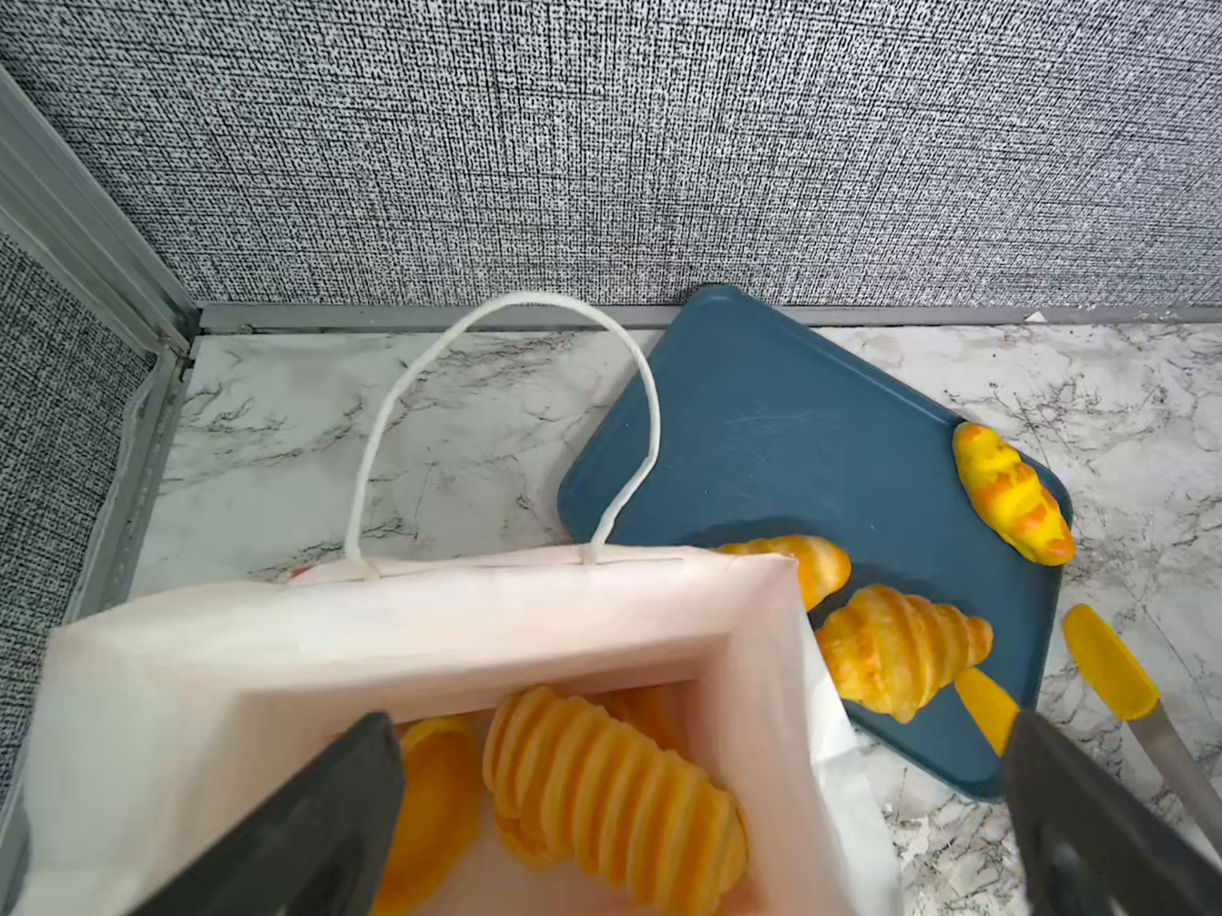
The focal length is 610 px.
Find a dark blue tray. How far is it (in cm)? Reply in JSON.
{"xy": [807, 445], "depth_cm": 50.9}
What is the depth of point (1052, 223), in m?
0.56
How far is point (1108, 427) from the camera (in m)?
0.58
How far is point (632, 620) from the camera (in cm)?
25.8
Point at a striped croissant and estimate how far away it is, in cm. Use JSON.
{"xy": [898, 643], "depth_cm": 38.4}
